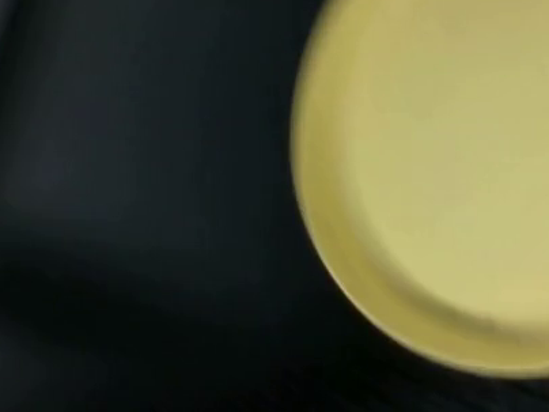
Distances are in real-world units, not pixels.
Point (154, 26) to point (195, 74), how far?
4.7 cm.
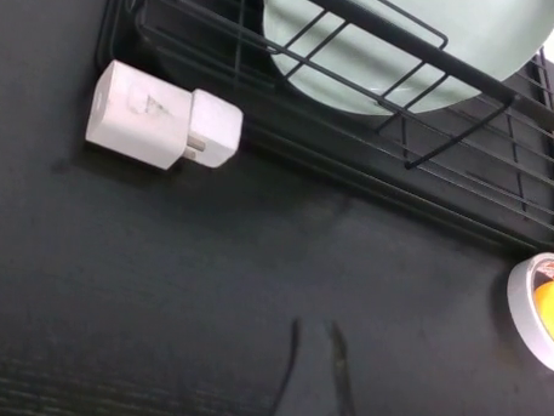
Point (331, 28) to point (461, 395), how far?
26.4 cm.
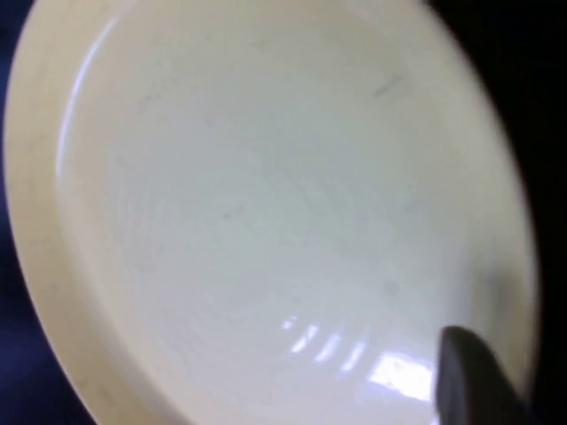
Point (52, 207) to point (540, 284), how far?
17.2 cm.
